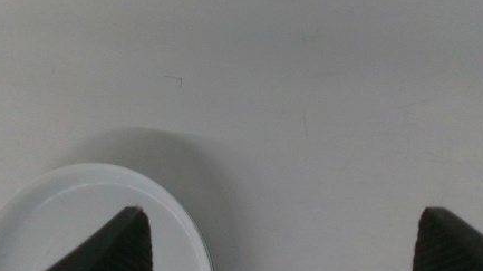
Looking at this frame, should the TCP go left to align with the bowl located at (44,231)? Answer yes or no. yes
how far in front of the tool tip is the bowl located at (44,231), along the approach ~0.225 meters
